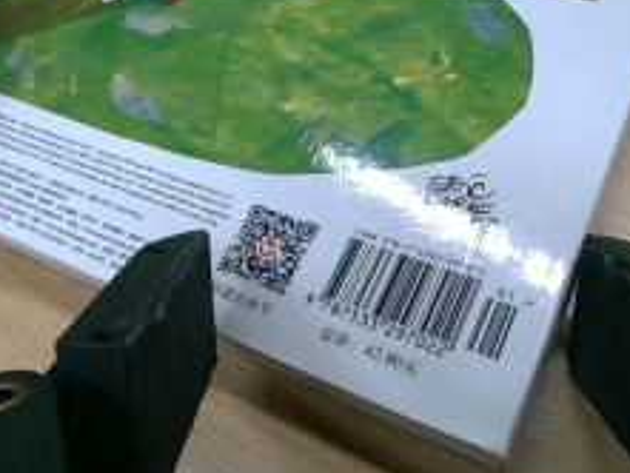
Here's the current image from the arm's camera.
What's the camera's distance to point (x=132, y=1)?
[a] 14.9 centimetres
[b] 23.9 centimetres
a
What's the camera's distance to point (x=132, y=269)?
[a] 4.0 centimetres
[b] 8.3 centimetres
b
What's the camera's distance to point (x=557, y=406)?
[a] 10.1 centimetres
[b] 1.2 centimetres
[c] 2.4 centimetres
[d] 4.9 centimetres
a
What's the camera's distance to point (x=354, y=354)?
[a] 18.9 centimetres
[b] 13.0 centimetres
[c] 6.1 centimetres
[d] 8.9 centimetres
d
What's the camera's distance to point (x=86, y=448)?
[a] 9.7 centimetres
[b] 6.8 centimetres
b
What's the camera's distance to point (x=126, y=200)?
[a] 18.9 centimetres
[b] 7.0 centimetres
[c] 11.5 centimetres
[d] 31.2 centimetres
c
